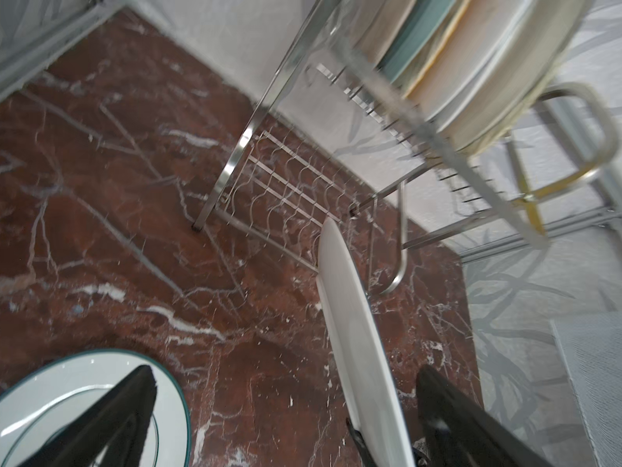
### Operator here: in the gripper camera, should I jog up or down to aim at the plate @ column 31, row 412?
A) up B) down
B)

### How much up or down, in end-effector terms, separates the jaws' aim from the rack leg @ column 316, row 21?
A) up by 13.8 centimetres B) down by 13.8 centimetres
A)

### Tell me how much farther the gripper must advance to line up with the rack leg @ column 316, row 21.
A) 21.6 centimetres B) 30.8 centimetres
A)

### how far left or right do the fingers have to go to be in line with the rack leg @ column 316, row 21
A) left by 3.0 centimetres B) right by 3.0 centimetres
B)

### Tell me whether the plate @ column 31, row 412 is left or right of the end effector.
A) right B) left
B)

